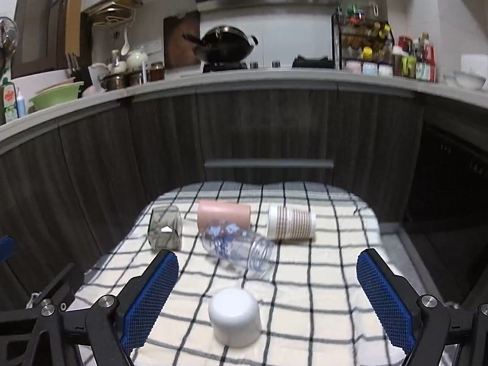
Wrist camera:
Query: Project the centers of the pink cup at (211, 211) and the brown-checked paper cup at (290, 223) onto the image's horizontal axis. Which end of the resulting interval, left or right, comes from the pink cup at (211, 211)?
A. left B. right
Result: A
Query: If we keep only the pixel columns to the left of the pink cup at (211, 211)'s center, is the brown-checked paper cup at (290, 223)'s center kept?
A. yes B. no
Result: B
